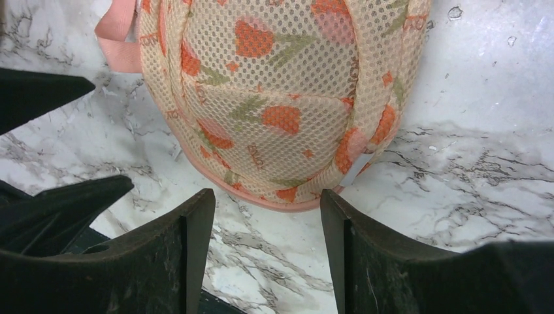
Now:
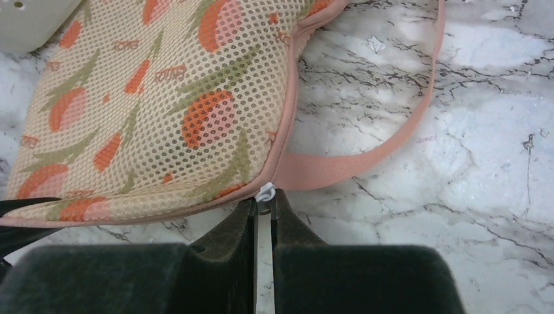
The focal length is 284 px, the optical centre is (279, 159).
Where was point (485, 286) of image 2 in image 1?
[362, 187]
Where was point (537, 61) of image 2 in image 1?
out of view
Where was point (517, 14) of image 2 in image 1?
out of view
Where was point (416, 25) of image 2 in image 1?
out of view
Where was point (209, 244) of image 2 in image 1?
on the gripper
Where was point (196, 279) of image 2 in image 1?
on the gripper
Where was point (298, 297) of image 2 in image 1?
on the gripper
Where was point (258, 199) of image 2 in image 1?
on the gripper
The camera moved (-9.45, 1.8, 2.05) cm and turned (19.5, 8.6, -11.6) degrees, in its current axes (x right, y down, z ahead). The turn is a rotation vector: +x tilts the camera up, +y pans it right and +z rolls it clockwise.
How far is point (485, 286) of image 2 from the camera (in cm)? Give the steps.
In image 1: (362, 187)
Lens distortion: small
Without the rotation = (362, 187) rotated by (-19.5, -8.6, 11.6) degrees = (305, 303)
Disparity in x = 305 - 485 = -180 px
Pixels from centre = 305 - 279 = 26 px
Depth = (focal length × move right - pixels from centre × move ahead) / disparity = (284 × (-9.45) - 26 × 2.05) / (-180) = (-2683.8 - 53.3) / (-180) = -2737.1 / (-180) = 15.2 cm
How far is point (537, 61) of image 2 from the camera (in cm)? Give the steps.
In image 1: out of view, so can't triangulate
Depth ≈ 15.0 cm
